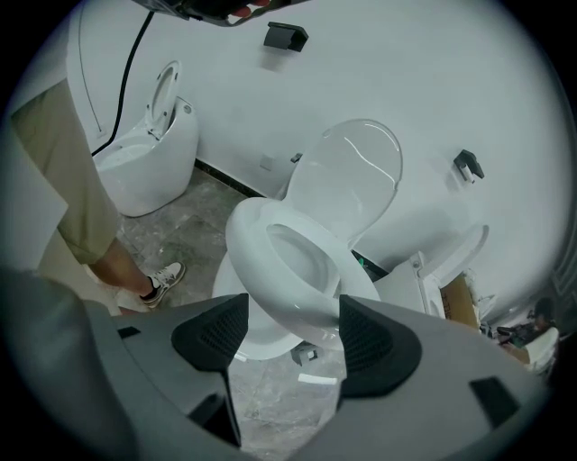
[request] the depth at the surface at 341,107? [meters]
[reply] The camera is 0.508 meters from the surface at 341,107.
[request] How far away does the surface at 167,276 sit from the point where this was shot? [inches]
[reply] That's 18.6 inches.
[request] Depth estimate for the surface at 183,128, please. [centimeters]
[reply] Close to 49.8 centimeters.
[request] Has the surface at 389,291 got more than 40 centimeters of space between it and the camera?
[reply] yes
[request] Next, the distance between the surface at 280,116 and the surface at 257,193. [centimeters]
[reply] Roughly 55.9 centimeters.
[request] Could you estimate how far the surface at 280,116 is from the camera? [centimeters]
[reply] The depth is 62.0 centimeters.
